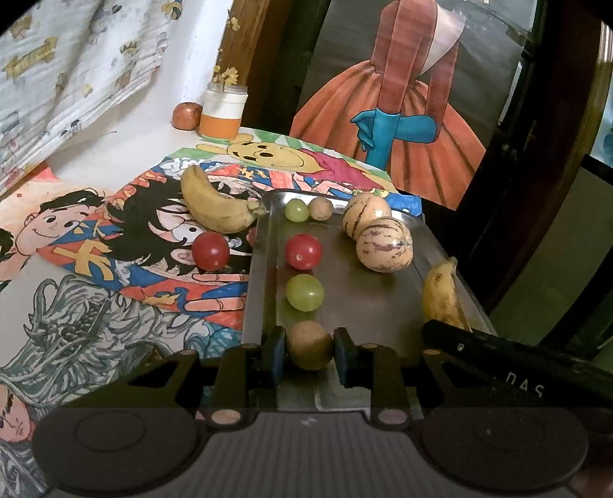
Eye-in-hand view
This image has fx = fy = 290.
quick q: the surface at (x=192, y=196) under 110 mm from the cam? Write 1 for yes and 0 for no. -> 0
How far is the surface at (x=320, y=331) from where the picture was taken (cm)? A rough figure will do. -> ~15 cm.
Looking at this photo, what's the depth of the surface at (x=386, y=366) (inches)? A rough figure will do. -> ~3 in.
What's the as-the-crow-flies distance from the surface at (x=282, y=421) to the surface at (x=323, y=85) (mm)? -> ~814 mm.
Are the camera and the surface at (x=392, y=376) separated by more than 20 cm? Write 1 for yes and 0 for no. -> 0
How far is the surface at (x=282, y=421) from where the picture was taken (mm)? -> ~57 mm.
